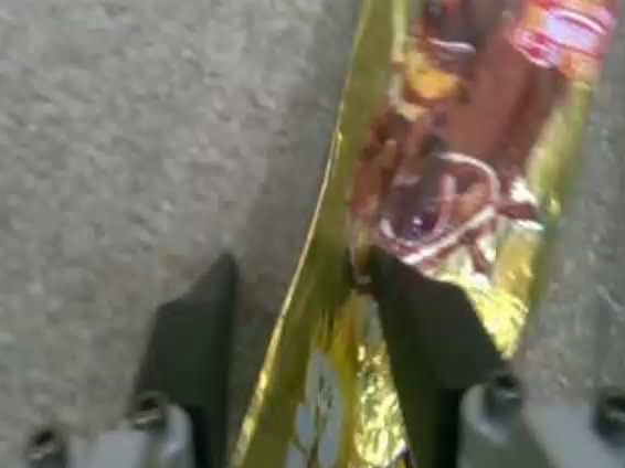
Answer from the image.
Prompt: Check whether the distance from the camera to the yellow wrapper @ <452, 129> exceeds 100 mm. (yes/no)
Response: yes

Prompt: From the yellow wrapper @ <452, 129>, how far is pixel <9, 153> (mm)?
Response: about 101 mm

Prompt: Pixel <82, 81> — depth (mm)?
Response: about 122 mm

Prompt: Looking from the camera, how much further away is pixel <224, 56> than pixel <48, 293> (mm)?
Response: about 21 mm

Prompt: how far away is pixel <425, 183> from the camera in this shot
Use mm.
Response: about 129 mm

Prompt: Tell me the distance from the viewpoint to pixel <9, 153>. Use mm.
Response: about 114 mm

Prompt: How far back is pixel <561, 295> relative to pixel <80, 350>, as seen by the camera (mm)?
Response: about 38 mm

